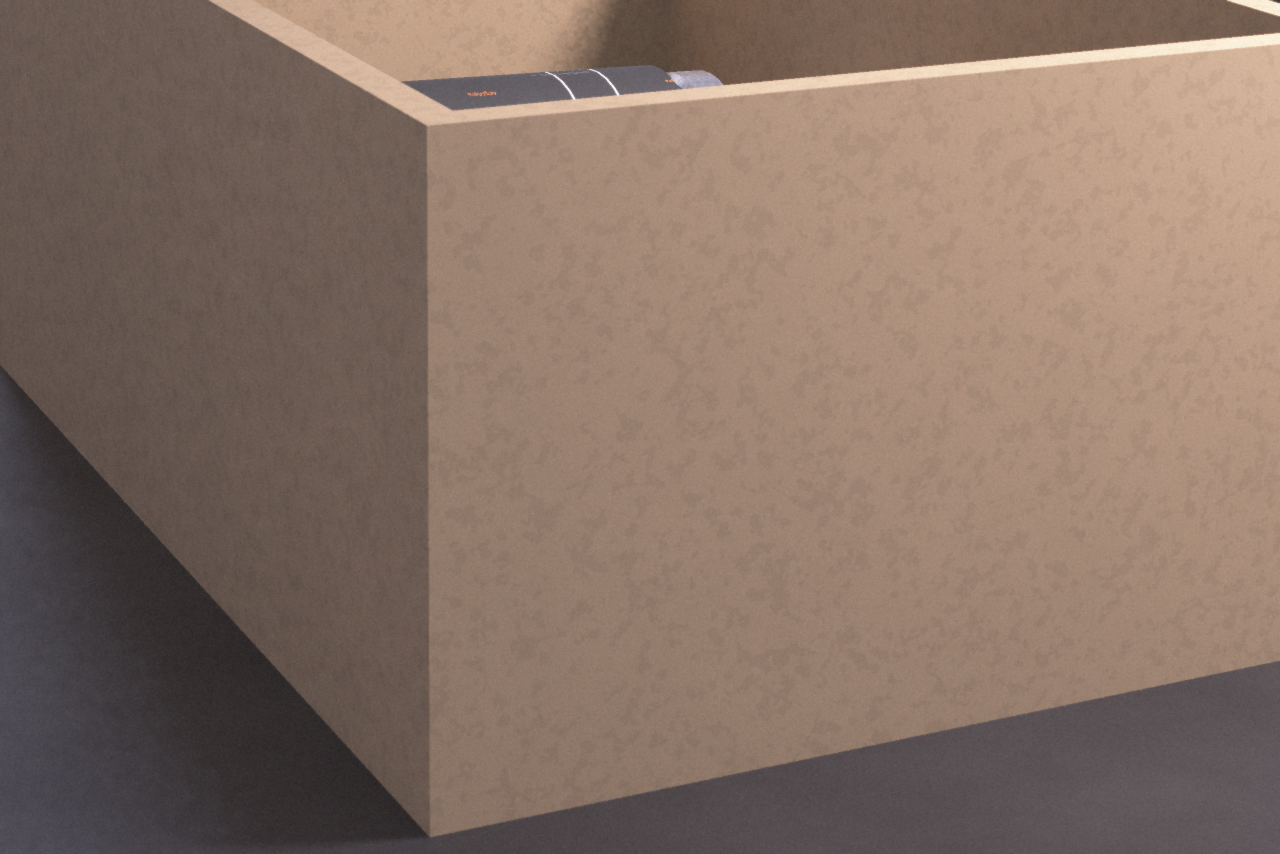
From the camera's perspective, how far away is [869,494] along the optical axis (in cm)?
71.1

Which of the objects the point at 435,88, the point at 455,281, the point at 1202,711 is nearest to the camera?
the point at 455,281

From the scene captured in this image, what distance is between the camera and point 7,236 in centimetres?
97.0

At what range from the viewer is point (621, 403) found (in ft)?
2.20

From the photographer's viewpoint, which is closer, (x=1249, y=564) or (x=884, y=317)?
(x=884, y=317)

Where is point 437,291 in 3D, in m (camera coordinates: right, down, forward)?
(-0.044, -0.030, 0.641)

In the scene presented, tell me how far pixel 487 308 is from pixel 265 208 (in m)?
0.11

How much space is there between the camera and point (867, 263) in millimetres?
690

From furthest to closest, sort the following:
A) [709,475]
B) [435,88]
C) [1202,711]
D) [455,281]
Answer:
[435,88], [1202,711], [709,475], [455,281]

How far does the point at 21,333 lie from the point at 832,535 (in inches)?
14.44

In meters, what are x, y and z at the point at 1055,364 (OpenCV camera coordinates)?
(0.103, -0.015, 0.724)

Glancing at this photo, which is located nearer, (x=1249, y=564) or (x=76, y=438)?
(x=1249, y=564)

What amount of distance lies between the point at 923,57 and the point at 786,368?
0.25 meters

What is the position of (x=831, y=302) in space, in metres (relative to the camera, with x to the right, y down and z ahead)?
(0.045, -0.029, 0.689)

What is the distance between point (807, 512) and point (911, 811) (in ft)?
0.25

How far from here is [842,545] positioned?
71.2 centimetres

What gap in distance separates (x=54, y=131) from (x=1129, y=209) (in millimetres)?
352

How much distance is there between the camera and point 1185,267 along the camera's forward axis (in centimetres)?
73.3

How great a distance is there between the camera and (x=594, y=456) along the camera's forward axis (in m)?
0.67

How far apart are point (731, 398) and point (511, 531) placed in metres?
0.06

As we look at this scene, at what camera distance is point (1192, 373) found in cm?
74.5

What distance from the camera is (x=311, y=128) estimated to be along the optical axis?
693 mm

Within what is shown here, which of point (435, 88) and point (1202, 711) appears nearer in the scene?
point (1202, 711)
